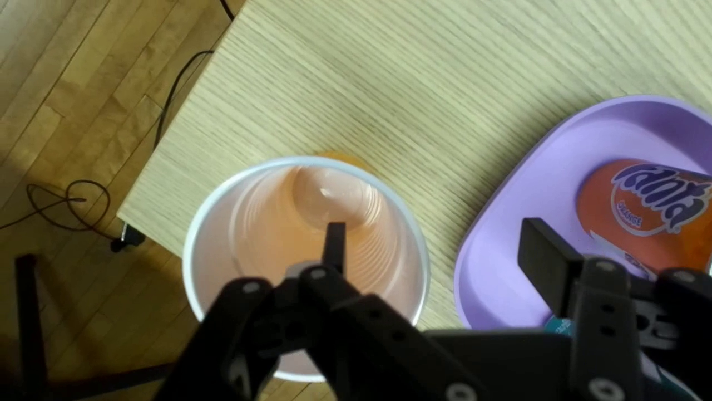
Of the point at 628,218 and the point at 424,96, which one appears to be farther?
the point at 424,96

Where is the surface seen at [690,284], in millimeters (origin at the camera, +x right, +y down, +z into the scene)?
(90, 23, 111)

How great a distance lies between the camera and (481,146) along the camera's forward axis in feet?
0.850

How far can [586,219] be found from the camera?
0.253m

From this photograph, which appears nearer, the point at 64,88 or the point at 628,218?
the point at 628,218

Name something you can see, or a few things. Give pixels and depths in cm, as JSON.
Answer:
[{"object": "tray", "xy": [548, 184], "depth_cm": 25.8}]

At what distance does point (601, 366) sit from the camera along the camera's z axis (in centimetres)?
7.6

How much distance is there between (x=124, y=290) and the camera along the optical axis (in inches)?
43.99

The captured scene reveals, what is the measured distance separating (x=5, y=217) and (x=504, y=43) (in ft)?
4.354

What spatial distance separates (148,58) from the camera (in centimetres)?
95.6

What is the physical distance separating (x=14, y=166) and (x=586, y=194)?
1.286 meters

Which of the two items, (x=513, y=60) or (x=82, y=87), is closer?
(x=513, y=60)

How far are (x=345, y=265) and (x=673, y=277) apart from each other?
0.095m

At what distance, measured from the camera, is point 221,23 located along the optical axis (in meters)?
0.936

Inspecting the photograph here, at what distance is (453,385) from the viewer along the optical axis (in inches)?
2.85

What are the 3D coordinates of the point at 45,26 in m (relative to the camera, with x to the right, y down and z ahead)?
(-0.719, -0.401, 0.939)

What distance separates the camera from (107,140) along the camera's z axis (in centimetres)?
101.1

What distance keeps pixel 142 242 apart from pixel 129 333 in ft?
0.935
